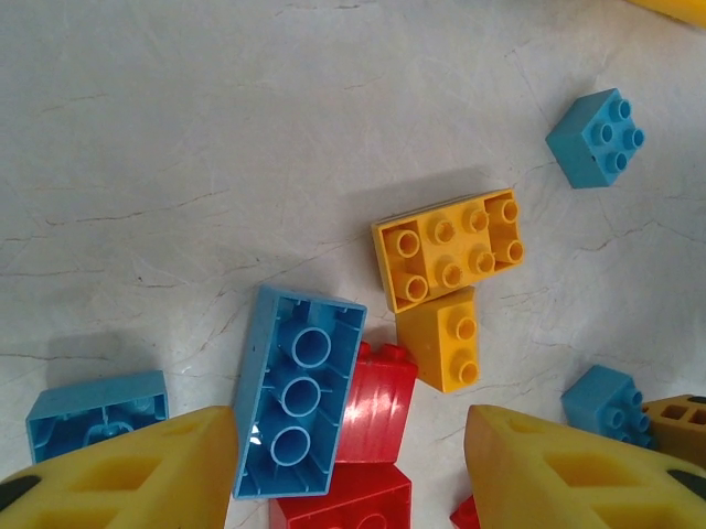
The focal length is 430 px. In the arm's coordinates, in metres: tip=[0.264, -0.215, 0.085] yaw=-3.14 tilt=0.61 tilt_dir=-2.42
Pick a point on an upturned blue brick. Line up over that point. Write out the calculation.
Upturned blue brick: at (296, 398)
Going straight down, the gripper lands at: (277, 370)
Gap right in the image ≈ 0.007 m
Gap up in the image ≈ -0.010 m
Image right, in the arm's axes = (cos(yaw), sin(yaw)) = (cos(-3.14), sin(-3.14)) = (-1.000, -0.002)
Image up, in the arm's axes = (-sin(yaw), cos(yaw)) = (0.002, -1.000)
Move = gap right × image right + gap up × image up = 0.007 × (-1.000, -0.002) + (-0.010) × (0.002, -1.000) = (-0.007, 0.010) m
Target = tip + move = (0.264, -0.215) + (-0.007, 0.010) = (0.257, -0.205) m
Distance to move = √((-0.007)² + 0.010²) = 0.012 m
Lined up to begin with (within 0.02 m)? 0.012 < 0.02, so yes
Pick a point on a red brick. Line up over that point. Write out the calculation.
Red brick: at (375, 402)
Going straight down, the gripper lands at: (277, 370)
Gap right in the image ≈ 0.038 m
Gap up in the image ≈ -0.018 m
Image right, in the arm's axes = (cos(yaw), sin(yaw)) = (cos(-3.14), sin(-3.14)) = (-1.000, -0.002)
Image up, in the arm's axes = (-sin(yaw), cos(yaw)) = (0.002, -1.000)
Move = gap right × image right + gap up × image up = 0.038 × (-1.000, -0.002) + (-0.018) × (0.002, -1.000) = (-0.038, 0.018) m
Target = tip + move = (0.264, -0.215) + (-0.038, 0.018) = (0.226, -0.197) m
Distance to move = √((-0.038)² + 0.018²) = 0.042 m
Lined up to begin with (within 0.02 m)? 0.042 ≥ 0.02, so no
